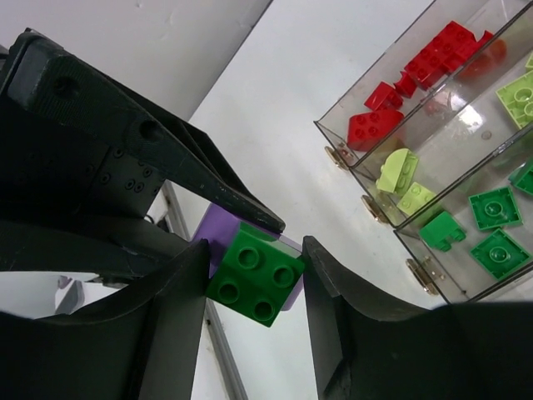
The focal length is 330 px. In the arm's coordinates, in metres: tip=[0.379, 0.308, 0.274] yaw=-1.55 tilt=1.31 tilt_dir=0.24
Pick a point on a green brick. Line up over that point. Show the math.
Green brick: pixel (258, 274)
Where the gripper would land: (422, 286)
Error right in the picture ≈ 0.010 m (measured in the arm's xy plane; from this camera angle, the point appears left of the landing spot)
Error up in the picture ≈ -0.015 m (measured in the arm's xy plane; from this camera angle, the point appears above the landing spot)
Picture right, in the arm's axes = (cos(yaw), sin(yaw)) = (cos(-1.55), sin(-1.55)) = (0.021, -1.000)
Picture up, in the arm's axes = (-sin(yaw), cos(yaw)) = (1.000, 0.021)
Move = error right × picture right + error up × picture up = 0.010 × (0.021, -1.000) + (-0.015) × (1.000, 0.021) = (-0.015, -0.010) m
New position = tip + move = (0.379, 0.308) + (-0.015, -0.010) = (0.364, 0.298) m
Distance to move = √((-0.015)² + (-0.010)²) = 0.018 m
Lined up before the move (within 0.02 m)? 0.018 < 0.02, so yes
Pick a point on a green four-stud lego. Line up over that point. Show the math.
Green four-stud lego: pixel (495, 208)
Where the gripper would land: (422, 286)
Error right in the picture ≈ 0.077 m
Error up in the picture ≈ 0.057 m
Picture right, in the arm's axes = (cos(yaw), sin(yaw)) = (cos(-1.55), sin(-1.55)) = (0.021, -1.000)
Picture up, in the arm's axes = (-sin(yaw), cos(yaw)) = (1.000, 0.021)
Move = error right × picture right + error up × picture up = 0.077 × (0.021, -1.000) + 0.057 × (1.000, 0.021) = (0.059, -0.076) m
New position = tip + move = (0.379, 0.308) + (0.059, -0.076) = (0.438, 0.232) m
Distance to move = √(0.059² + (-0.076)²) = 0.096 m
Lined up before the move (within 0.02 m)? 0.096 ≥ 0.02, so no
